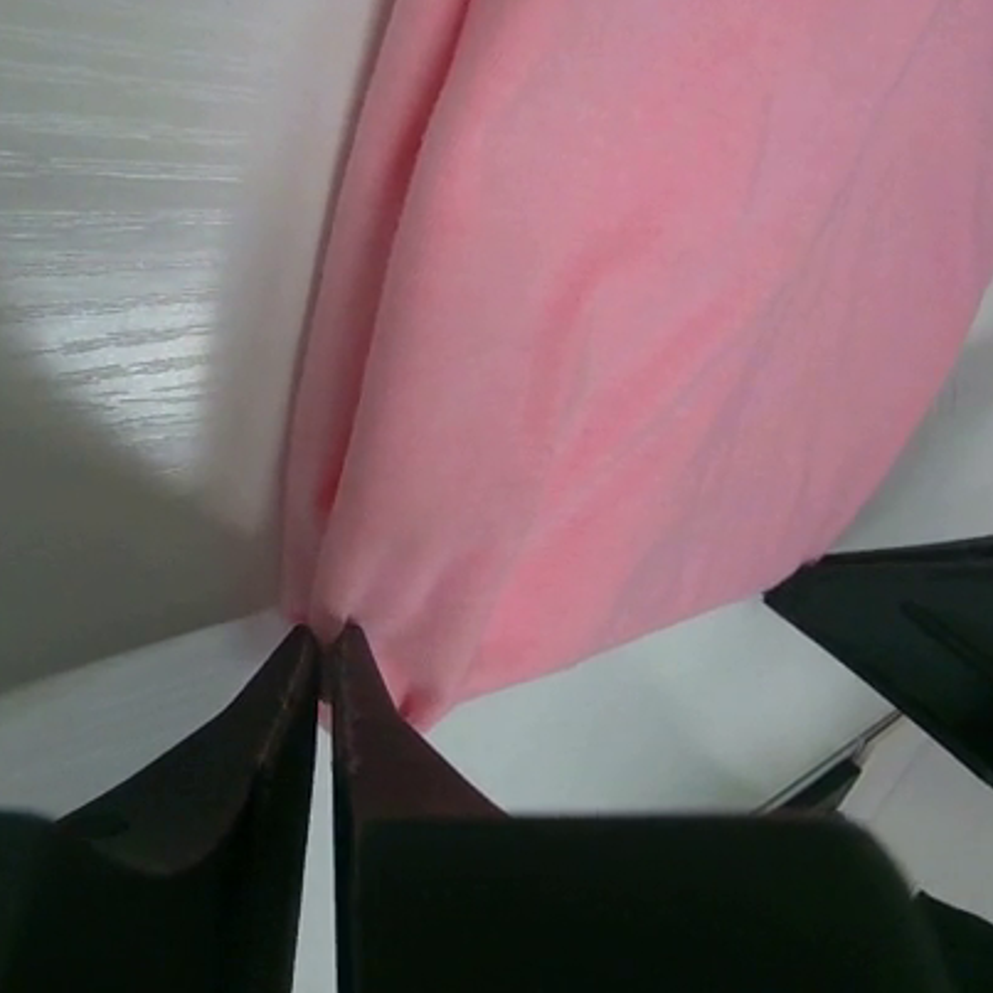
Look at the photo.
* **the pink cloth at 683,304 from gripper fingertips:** 8.7 cm.
